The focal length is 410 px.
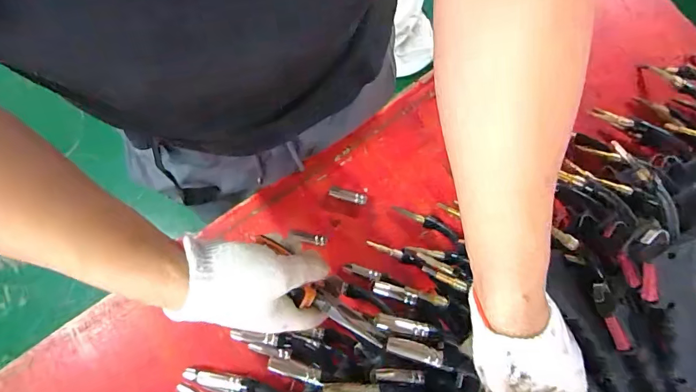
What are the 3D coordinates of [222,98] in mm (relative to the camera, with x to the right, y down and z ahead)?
(-111, -87, 360)

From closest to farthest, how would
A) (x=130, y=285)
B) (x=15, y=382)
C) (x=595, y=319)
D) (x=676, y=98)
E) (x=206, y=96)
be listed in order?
1. (x=130, y=285)
2. (x=206, y=96)
3. (x=595, y=319)
4. (x=15, y=382)
5. (x=676, y=98)

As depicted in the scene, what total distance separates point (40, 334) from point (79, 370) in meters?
0.93

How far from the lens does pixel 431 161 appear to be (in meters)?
0.56

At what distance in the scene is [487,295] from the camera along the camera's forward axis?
30.4 centimetres

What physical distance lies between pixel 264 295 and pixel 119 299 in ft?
1.05

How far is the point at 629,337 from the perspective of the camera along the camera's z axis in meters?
0.43

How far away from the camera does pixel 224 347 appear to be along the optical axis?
0.52 metres

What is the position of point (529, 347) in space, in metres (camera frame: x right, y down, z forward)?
(0.133, 0.110, 0.297)

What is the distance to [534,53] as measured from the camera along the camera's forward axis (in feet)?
0.81

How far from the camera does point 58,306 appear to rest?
122.9 centimetres

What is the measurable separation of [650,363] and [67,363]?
0.68 metres

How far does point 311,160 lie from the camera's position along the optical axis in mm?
562

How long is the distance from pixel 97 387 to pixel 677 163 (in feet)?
2.55

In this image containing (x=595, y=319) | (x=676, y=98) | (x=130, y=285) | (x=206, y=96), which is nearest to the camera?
(x=130, y=285)

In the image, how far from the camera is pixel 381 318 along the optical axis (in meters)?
0.41

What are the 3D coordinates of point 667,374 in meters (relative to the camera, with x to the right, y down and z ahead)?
(0.333, 0.185, 0.423)

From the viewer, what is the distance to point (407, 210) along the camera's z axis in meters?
0.55

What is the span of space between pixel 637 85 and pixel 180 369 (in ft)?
2.48

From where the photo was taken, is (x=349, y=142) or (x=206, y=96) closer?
(x=206, y=96)

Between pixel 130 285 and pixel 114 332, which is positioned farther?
pixel 114 332

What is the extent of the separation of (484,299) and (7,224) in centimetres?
32.9

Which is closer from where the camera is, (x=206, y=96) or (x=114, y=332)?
(x=206, y=96)
